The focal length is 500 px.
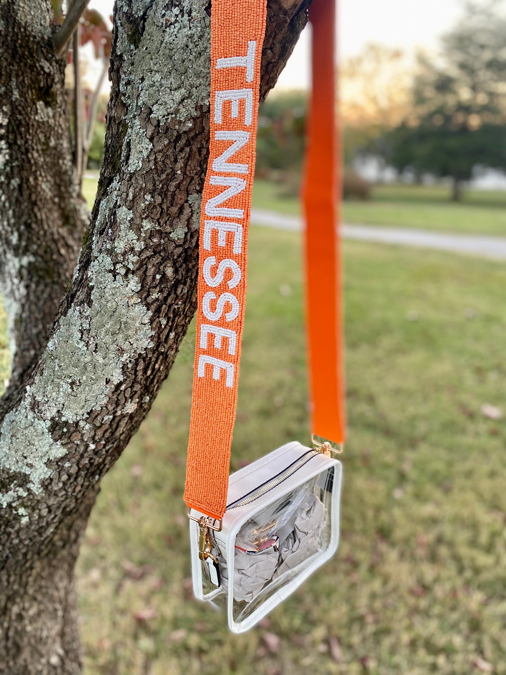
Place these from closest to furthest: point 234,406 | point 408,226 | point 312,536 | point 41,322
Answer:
point 234,406 < point 312,536 < point 41,322 < point 408,226

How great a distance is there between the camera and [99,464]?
3.42 feet

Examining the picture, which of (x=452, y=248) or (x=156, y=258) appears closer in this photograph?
(x=156, y=258)

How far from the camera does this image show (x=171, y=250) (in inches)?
33.5

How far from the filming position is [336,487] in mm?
1068

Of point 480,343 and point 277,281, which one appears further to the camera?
point 277,281

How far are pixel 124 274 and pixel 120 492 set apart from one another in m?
2.47

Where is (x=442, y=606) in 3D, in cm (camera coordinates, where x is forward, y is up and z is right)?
(229, -122, 86)

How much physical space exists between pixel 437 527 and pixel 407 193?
76.8 feet

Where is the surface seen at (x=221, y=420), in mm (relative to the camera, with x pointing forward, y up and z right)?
(820, -135, -51)

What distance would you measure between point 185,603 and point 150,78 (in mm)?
2283

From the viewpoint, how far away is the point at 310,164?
94 centimetres

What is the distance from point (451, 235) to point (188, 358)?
1137 centimetres

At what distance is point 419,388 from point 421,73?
23360 millimetres

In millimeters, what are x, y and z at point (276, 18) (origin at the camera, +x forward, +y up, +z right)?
(767, 485, 36)

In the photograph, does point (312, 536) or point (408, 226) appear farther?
point (408, 226)

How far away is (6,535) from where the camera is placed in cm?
110

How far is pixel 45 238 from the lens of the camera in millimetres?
1267

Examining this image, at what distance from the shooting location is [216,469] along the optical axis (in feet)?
2.73

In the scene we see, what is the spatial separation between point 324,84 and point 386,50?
2411cm

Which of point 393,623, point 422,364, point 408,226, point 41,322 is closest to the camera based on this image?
point 41,322

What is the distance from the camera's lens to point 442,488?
3008 mm

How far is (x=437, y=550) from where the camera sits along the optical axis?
8.45 feet
